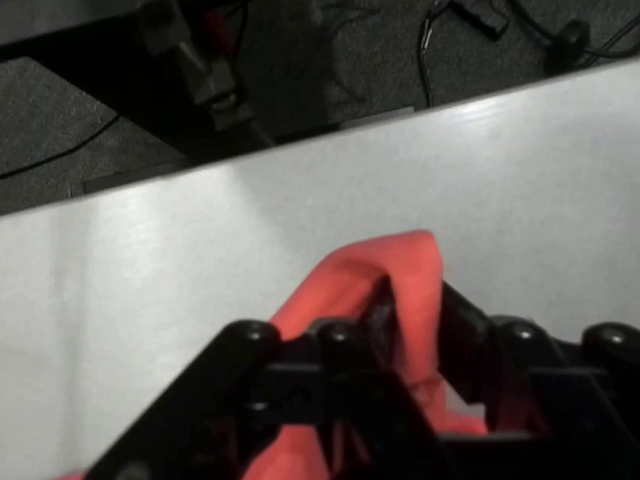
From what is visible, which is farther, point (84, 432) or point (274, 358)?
point (84, 432)

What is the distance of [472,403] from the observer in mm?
131

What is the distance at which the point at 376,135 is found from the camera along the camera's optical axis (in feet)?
0.894

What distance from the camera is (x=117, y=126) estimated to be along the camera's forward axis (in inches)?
46.74

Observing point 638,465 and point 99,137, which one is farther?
point 99,137

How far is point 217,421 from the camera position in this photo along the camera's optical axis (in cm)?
9.6

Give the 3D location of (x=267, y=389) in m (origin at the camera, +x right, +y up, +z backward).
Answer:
(-0.010, -0.029, -0.107)

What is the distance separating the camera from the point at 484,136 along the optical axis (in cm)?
26.5

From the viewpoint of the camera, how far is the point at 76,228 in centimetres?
29.1

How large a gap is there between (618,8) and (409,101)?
395mm

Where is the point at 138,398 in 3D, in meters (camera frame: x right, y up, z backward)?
(-0.092, -0.080, -0.280)

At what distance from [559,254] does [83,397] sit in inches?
9.55

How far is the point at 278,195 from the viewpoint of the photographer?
0.277 meters

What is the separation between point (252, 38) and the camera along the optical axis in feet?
3.639

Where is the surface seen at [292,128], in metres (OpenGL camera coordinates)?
(-0.054, 0.217, -1.091)

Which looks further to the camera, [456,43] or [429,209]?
[456,43]

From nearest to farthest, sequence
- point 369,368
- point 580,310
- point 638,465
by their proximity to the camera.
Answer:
point 638,465
point 369,368
point 580,310

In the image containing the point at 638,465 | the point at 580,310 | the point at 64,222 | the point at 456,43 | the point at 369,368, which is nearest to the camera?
the point at 638,465

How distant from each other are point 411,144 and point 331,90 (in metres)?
0.850

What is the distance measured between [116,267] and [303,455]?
0.197 meters

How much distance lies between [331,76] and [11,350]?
897 millimetres

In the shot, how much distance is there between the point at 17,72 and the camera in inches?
49.55
